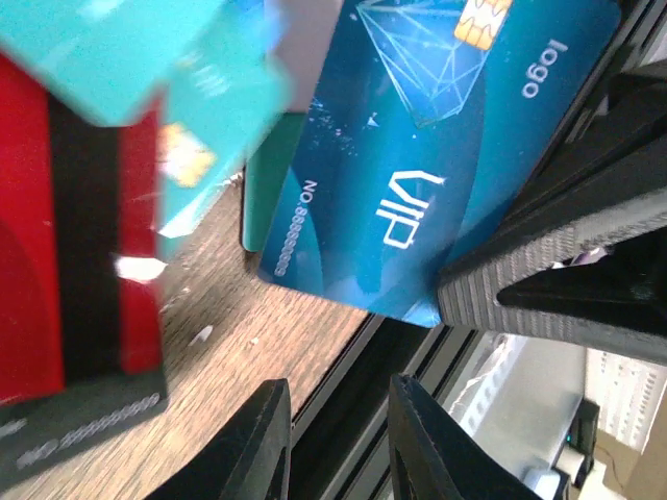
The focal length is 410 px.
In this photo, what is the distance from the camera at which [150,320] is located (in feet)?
0.304

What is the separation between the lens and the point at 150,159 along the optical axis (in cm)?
8.1

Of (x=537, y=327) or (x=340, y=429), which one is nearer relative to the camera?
(x=537, y=327)

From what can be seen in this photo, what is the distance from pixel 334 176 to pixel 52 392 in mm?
75

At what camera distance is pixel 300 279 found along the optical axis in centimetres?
10.7

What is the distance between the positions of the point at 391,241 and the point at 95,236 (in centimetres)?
6.4

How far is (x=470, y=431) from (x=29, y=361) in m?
0.255

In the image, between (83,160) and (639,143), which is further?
(639,143)

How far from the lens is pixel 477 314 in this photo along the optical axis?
0.108 metres

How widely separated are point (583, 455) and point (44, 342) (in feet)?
2.546

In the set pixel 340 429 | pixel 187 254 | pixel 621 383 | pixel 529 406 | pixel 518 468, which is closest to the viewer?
pixel 187 254

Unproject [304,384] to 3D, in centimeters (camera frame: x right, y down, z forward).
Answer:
(-1.1, 4.5, 14.1)

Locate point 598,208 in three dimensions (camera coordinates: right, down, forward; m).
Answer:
(0.057, -0.010, 0.088)

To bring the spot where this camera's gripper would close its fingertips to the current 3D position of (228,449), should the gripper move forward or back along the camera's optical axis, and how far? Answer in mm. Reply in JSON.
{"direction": "back", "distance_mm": 33}

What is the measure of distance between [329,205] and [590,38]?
6.5 cm

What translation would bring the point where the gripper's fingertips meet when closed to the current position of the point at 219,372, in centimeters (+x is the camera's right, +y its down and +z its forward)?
(-3.3, -0.2, 1.7)

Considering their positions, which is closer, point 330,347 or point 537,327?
point 537,327

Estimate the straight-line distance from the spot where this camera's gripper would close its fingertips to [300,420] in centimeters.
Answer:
6.2

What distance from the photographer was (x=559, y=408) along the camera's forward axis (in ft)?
1.576

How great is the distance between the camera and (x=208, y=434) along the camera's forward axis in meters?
0.116

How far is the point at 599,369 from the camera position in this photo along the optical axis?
51.6 centimetres

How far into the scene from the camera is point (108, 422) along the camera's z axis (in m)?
0.093

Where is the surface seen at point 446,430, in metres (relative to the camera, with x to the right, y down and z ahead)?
(0.018, 0.029, 0.066)

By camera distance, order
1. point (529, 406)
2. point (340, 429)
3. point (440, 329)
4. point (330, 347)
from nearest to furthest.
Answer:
point (330, 347) < point (340, 429) < point (440, 329) < point (529, 406)

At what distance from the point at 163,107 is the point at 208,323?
5.4cm

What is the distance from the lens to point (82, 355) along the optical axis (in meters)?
0.084

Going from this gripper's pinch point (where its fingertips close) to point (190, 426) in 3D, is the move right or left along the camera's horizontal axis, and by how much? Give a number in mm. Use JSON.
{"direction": "left", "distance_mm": 41}
